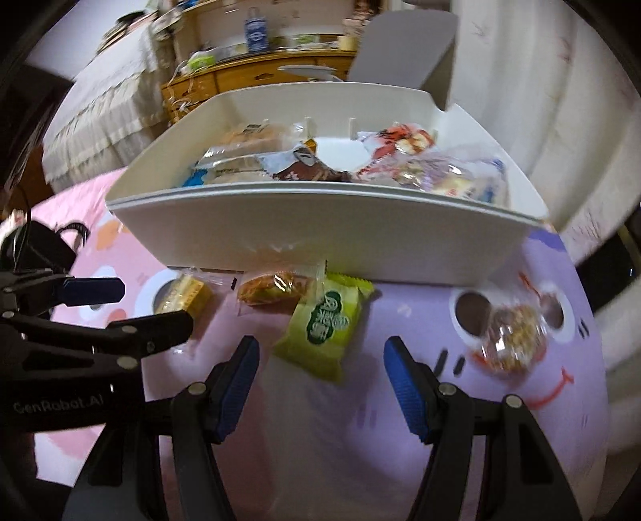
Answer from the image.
- Depth ordering question: the green pack @ (327, 325) in front of point (192, 466) relative to the camera? Format: JSON
- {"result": false}
- Depth ordering question: the white bin @ (321, 241) in front of point (470, 397) relative to the camera? Format: JSON
- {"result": false}
- Depth ordering question: the yellow snack pack @ (182, 297) in front of point (528, 229) relative to the camera? Format: JSON
- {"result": false}
- Depth ordering question: point (384, 469) in front of point (161, 248) relative to the camera? Format: JSON
- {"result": true}
- Is the orange snack @ (275, 289) less than 27 cm away from where the picture was taken? Format: JSON
- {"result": true}
- Where along the depth axis is point (185, 362), counting from the camera? Use centimeters. Format: JSON
- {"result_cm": 14.8}
- Estimate the distance that separates the green pack @ (327, 325) and point (528, 229). Use centimeters. Format: JSON
- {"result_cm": 13.8}
- Distance from camera to point (226, 343): does it exceed 30 cm? Format: JSON
- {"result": false}
